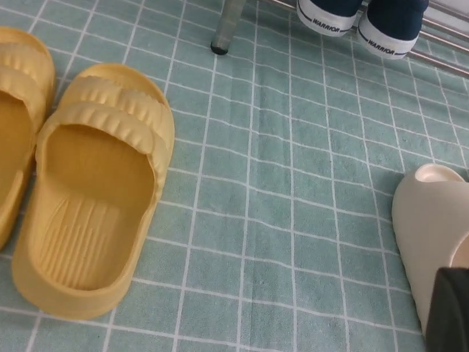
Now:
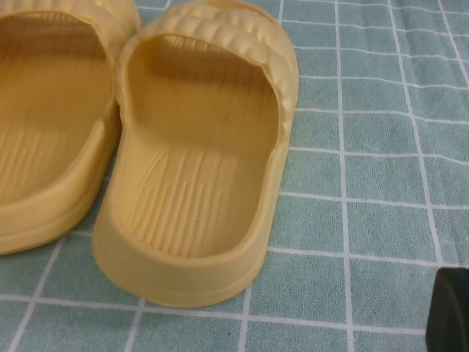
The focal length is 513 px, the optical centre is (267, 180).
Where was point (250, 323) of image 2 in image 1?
[113, 330]
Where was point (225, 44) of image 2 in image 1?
[123, 137]
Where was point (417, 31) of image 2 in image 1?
[268, 110]
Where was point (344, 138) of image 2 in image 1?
[198, 198]
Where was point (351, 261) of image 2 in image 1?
[186, 292]
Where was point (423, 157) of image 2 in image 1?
[248, 220]
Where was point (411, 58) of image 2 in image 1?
[258, 135]
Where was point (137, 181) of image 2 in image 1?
[45, 223]
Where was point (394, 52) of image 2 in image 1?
[247, 127]
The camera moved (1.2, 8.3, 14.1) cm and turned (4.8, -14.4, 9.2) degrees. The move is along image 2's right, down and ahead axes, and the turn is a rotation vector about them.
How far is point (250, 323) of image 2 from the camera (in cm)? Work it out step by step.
Match in image 1: (113, 330)
Lens distortion: small
Corrected for the turn = (113, 330) rotated by (-4.8, 14.4, -9.2) degrees = (272, 384)
Parallax in y = 384 − 323 = 61 px
Pixels from centre = 384 − 180 = 204 px
Depth = (focal length × move down − pixels from centre × move ahead) ÷ parallax = (513 × 8.3 − 204 × 14.1) ÷ 61 = (4257.9 − 2876.4) ÷ 61 = 1381.5 ÷ 61 = 22.6 cm
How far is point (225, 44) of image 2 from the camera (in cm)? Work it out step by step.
Match in image 1: (123, 137)
Lens distortion: small
Corrected for the turn = (123, 137) rotated by (-4.8, 14.4, -9.2) degrees = (254, 193)
Parallax in y = 193 − 44 = 149 px
Pixels from centre = 193 − 180 = 13 px
Depth = (focal length × move down − pixels from centre × move ahead) ÷ parallax = (513 × 8.3 − 13 × 14.1) ÷ 149 = (4257.9 − 183.3) ÷ 149 = 4074.6 ÷ 149 = 27.3 cm
